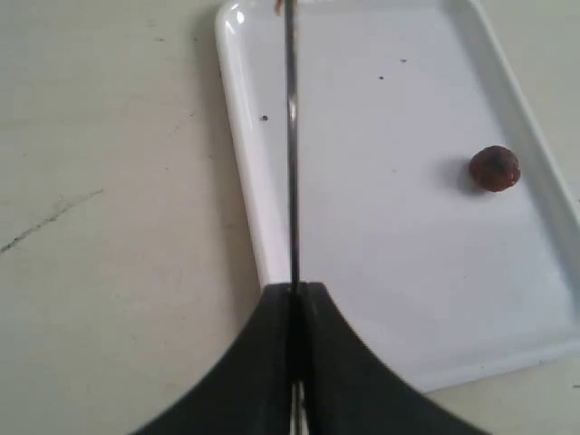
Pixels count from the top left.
How far from point <467, 100> is point <170, 389>?
1: 9.9 inches 2: 5.4 inches
1
does point <467, 100> sit further than 23 inches away from the lens
1: No 2: Yes
1
Depth order question: does point <170, 389> come after point <542, 315> going away from the camera?
1: Yes 2: No
2
Which is nearer to the camera, would you say: point <406, 389> or point <215, 60>?
1: point <406, 389> 2: point <215, 60>
1
Say how far point <542, 315> is from point <473, 118>.
1: 5.1 inches 2: 2.8 inches
1
What's the z-distance of point <473, 118> from the camera?
1: 11.7 inches 2: 23.5 inches 3: 5.8 inches
1
